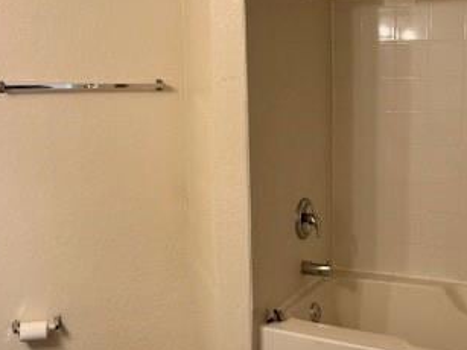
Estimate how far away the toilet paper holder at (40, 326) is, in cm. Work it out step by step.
Opposite edges: (11, 331), (64, 325)
Real size ≈ 21.0 cm
Size in pixels = √((64 - 11)² + (331 - 325)²) = 53 px
Focal length ≈ 650 px
Distance = focal length · real size / size in pixels = 650 · 21.0 / 53 = 257.5 cm
